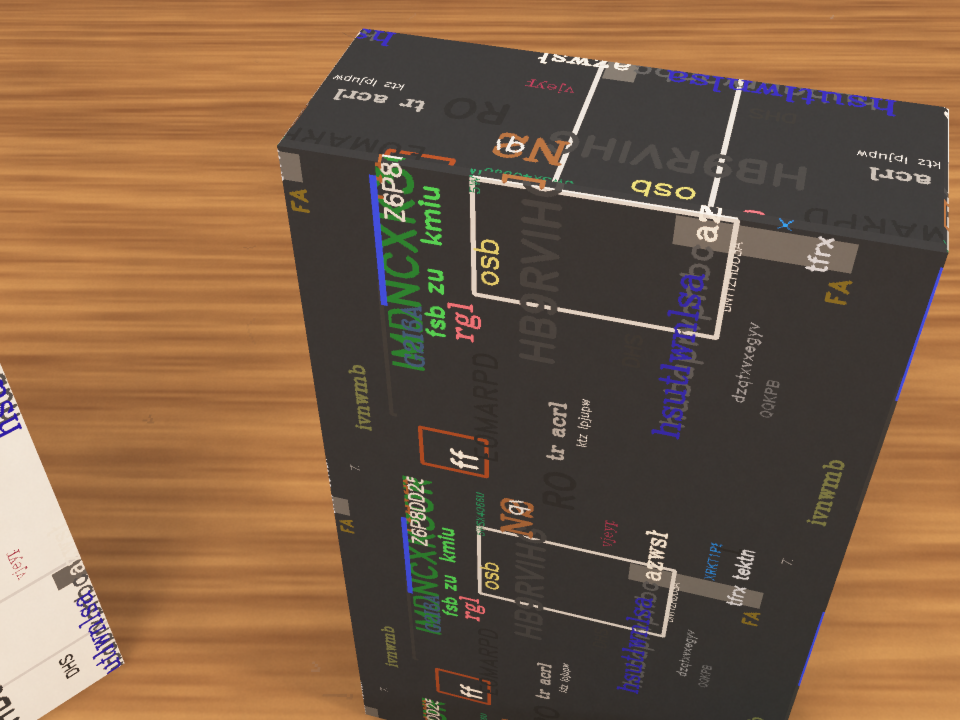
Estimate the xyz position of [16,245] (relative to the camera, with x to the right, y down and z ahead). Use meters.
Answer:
(-0.164, -0.041, 0.414)

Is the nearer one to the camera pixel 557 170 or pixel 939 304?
pixel 557 170

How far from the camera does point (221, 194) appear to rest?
1.425 ft

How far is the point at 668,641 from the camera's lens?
0.739 ft

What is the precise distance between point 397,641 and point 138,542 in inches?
3.97

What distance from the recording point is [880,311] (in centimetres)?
15.9

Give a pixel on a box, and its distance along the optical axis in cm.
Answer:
(600, 368), 18.1 cm

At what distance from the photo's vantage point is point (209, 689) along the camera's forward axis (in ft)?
0.943

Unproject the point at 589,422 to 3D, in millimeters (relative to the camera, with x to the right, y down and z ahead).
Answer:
(18, 10, 190)

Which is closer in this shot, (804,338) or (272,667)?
(804,338)

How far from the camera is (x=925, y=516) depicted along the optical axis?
0.323m

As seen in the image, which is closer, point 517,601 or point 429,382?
point 429,382

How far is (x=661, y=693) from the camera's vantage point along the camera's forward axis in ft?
0.783

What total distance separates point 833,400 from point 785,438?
0.44 inches

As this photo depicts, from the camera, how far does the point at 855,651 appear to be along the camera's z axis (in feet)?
0.962

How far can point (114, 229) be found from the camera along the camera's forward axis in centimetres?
42.0

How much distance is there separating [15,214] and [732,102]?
1.074 ft

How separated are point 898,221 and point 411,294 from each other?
0.235ft
